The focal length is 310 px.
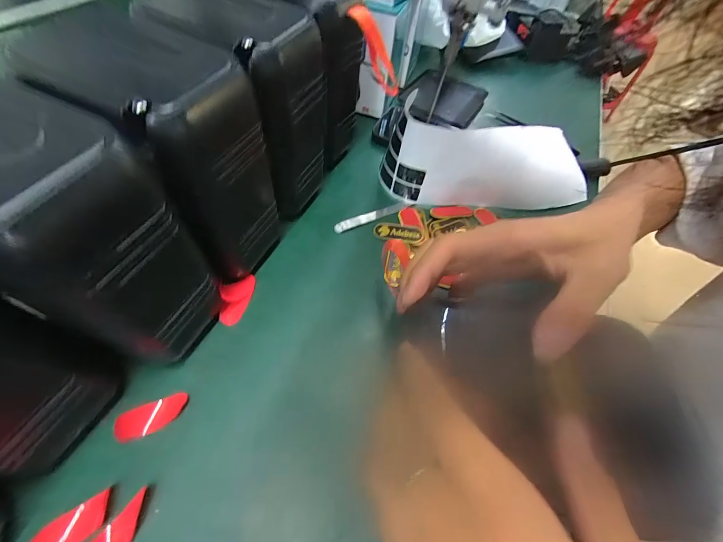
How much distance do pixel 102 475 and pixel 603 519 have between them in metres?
0.258

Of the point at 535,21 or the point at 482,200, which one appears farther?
the point at 535,21

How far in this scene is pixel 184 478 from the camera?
0.610ft

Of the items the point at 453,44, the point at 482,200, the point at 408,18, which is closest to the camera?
the point at 453,44

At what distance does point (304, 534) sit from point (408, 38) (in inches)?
20.41

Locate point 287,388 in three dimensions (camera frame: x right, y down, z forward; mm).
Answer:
(-53, 84, 220)

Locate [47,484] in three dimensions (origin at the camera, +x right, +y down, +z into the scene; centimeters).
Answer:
(-18.2, 12.4, 17.8)

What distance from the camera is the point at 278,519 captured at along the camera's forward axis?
7.03 inches

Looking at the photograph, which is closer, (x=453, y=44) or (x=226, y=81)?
(x=226, y=81)

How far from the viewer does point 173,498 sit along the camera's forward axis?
0.593 ft

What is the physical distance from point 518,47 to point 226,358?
2.111ft

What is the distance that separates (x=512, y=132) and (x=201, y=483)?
1.169 ft

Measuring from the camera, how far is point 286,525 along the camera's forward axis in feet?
0.584

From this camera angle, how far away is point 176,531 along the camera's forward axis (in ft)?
0.568

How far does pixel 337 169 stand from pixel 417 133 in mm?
121

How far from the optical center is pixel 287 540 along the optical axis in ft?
0.572

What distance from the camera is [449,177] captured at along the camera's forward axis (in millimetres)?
300

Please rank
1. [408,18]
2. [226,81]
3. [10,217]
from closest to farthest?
[10,217]
[226,81]
[408,18]

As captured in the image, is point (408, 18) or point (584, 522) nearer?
point (584, 522)

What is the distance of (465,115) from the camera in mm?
459

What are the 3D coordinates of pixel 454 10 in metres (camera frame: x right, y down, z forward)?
(0.071, -0.197, 0.232)

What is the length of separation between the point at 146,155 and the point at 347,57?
0.210 m

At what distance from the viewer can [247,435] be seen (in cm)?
20.1
